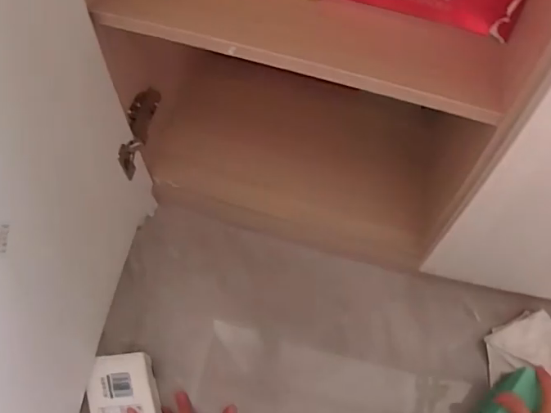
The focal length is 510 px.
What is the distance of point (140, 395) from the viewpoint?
601 mm

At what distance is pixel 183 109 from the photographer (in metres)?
0.65

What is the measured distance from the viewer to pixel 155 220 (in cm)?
76.1

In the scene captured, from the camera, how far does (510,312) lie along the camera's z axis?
69.9 cm

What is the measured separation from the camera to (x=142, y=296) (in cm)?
73.1

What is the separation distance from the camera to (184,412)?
0.63 metres
